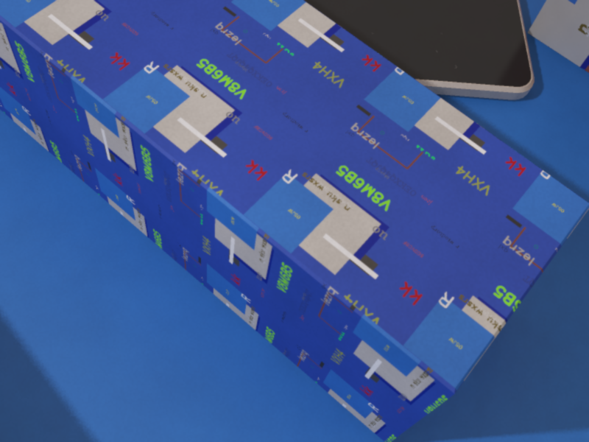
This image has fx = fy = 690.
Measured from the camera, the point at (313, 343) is 21.3cm away.
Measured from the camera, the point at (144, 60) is 20.4cm away.
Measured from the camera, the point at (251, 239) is 19.0cm away.
